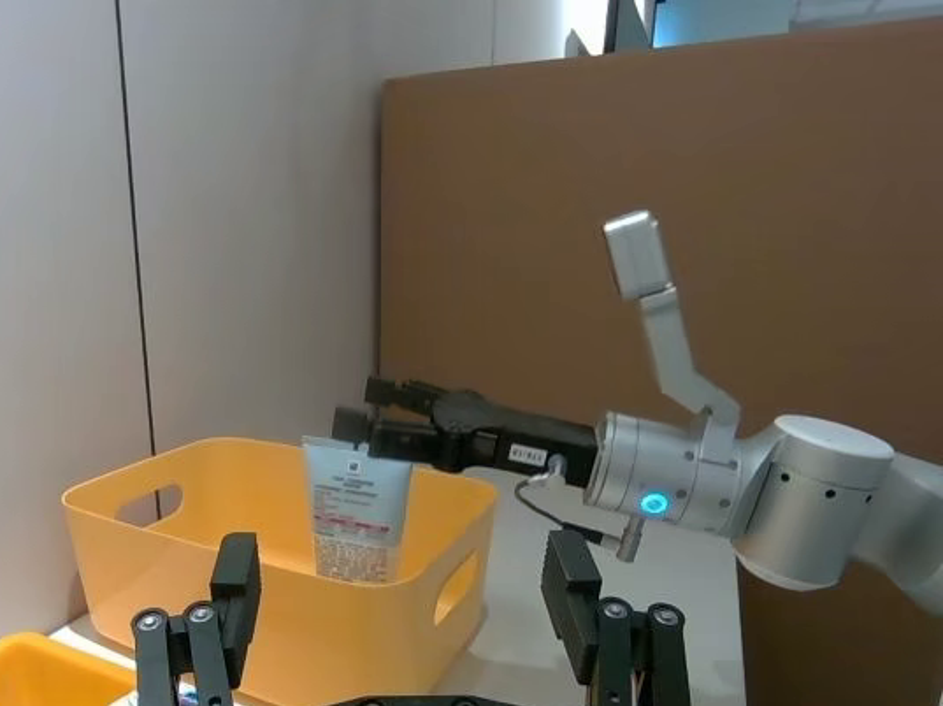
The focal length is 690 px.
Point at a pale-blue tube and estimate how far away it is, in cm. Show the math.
Pixel: (357, 511)
Endpoints: (310, 508), (407, 517)
Span in the image = √((407 − 310)² + (517 − 508)²) = 97 px
True span ≈ 6.5 cm
Distance from the camera = focal length × true span / span in the image = 690 × 6.5 / 97 = 46.2 cm
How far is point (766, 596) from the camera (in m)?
0.791
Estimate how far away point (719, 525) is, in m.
0.378
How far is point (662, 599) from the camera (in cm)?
62.0
